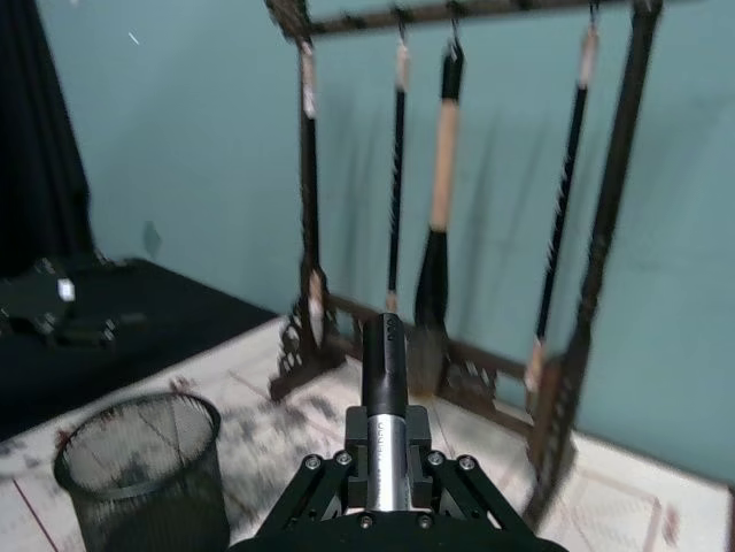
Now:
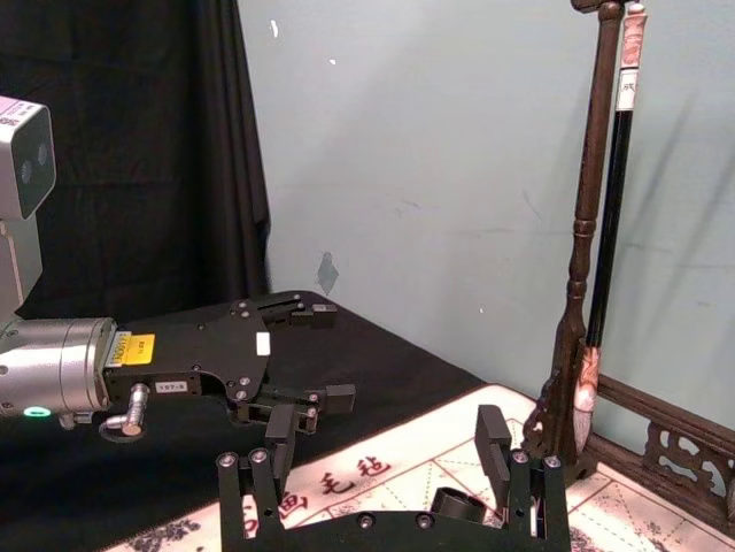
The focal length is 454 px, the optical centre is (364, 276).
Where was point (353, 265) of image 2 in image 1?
[172, 229]
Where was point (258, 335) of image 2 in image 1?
[60, 281]
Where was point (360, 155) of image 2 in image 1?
[168, 130]
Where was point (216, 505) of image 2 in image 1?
[41, 424]
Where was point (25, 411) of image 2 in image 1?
out of view
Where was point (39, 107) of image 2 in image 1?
out of view
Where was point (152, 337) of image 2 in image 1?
out of view
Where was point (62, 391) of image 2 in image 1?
out of view
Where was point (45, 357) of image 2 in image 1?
out of view
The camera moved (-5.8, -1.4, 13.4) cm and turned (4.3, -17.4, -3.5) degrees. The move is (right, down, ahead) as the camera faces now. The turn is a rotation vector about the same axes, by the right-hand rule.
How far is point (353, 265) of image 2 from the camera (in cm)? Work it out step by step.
Same point in image 1: (172, 229)
Lens distortion: small
Without the rotation = (172, 229) rotated by (-4.3, 17.4, 3.5) degrees = (323, 259)
Shift in x = 323 - 353 = -30 px
Pixels from centre = 323 - 364 = -41 px
Depth = (focal length * move right - pixels from centre * move ahead) / shift = (454 * (-5.8) - (-41) * 13.4) / (-30) = (-2633.2 - (-549.4)) / (-30) = -2083.8 / (-30) = 69.5 cm
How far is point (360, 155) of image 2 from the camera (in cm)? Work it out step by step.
Same point in image 1: (168, 130)
Lens distortion: small
Without the rotation = (168, 130) rotated by (-4.3, 17.4, 3.5) degrees = (326, 170)
Shift in x = 326 - 360 = -34 px
Pixels from centre = 326 - 364 = -38 px
Depth = (focal length * move right - pixels from centre * move ahead) / shift = (454 * (-5.8) - (-38) * 13.4) / (-34) = (-2633.2 - (-509.2)) / (-34) = -2124 / (-34) = 62.5 cm
